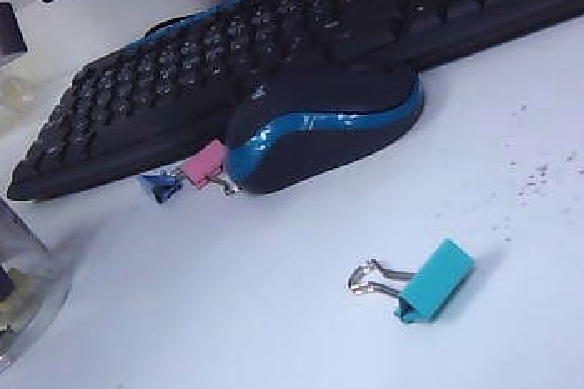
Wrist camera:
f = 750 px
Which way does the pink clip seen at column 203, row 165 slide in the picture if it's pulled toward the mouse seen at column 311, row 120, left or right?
right
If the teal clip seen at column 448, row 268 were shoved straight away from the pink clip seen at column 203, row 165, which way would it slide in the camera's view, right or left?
right
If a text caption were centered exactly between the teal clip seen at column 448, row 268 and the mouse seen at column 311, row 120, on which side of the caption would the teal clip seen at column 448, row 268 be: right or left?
right
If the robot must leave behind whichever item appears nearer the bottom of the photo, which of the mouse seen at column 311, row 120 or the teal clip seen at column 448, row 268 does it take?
the mouse
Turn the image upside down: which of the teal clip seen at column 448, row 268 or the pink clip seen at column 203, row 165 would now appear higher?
the teal clip
